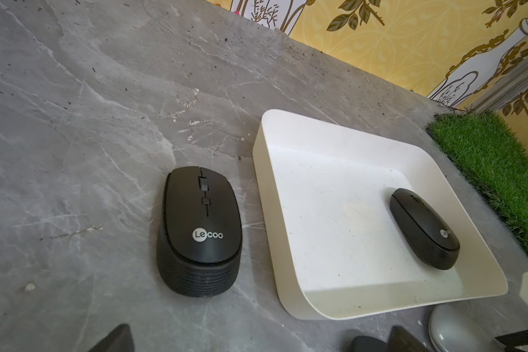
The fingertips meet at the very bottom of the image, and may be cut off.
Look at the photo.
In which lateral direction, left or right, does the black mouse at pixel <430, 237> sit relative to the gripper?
right
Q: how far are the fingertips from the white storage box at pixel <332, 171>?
257 mm
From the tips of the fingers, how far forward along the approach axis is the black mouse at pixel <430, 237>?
173 mm
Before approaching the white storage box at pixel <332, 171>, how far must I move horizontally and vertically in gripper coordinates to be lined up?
right 96 mm / down 35 mm
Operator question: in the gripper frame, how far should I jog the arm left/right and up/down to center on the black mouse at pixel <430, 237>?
right 194 mm / down 82 mm
